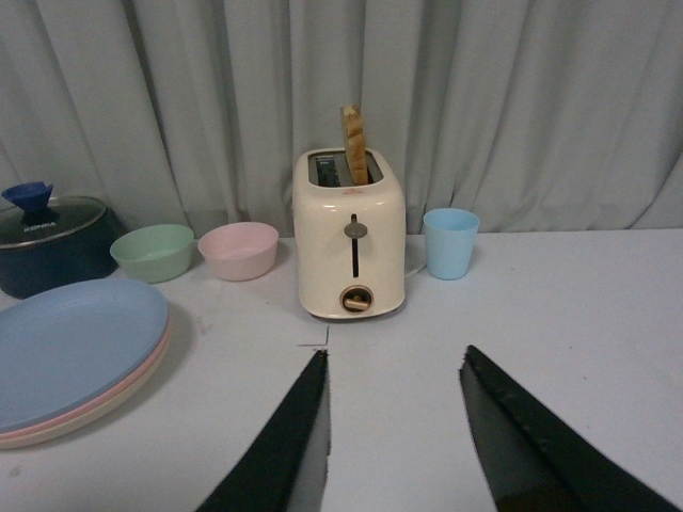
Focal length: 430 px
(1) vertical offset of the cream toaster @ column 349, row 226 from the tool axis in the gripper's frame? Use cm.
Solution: down: 12 centimetres
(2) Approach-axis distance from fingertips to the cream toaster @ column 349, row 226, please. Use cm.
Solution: around 33 centimetres
